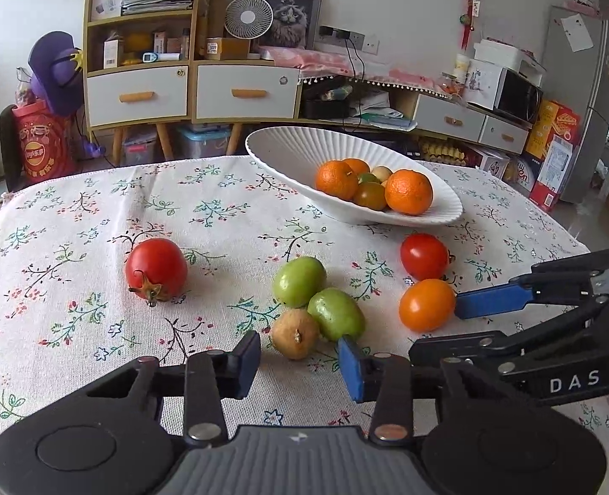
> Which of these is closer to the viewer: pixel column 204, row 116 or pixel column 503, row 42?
Pixel column 204, row 116
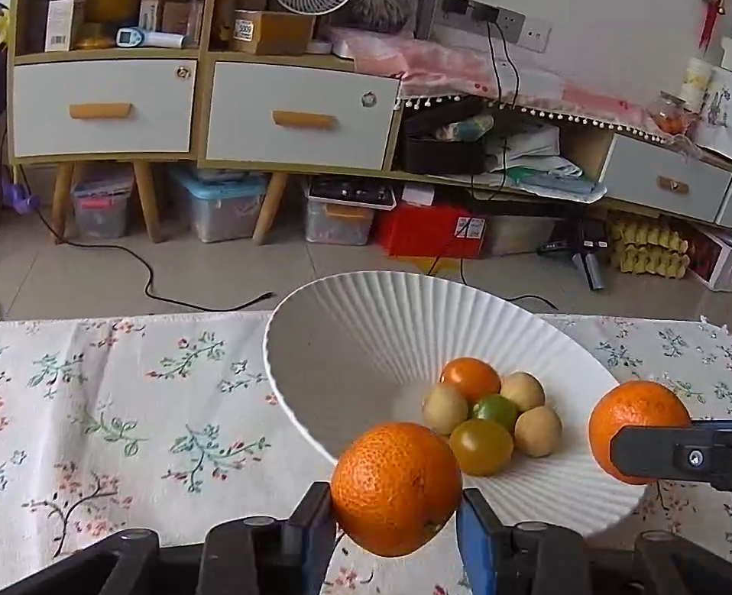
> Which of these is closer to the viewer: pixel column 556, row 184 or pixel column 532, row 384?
Pixel column 532, row 384
